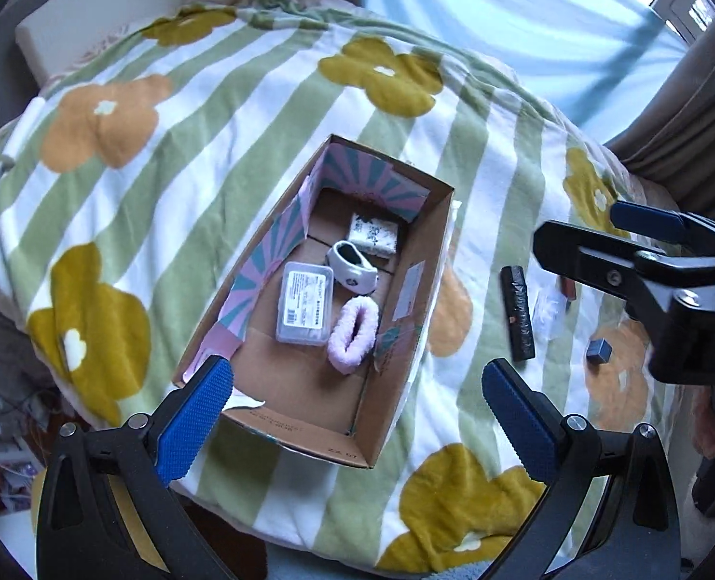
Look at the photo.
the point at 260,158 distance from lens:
38.8 centimetres
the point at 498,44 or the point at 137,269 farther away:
the point at 498,44
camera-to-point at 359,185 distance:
38.2 centimetres
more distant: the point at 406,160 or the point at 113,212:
the point at 406,160
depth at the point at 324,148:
32.2 centimetres
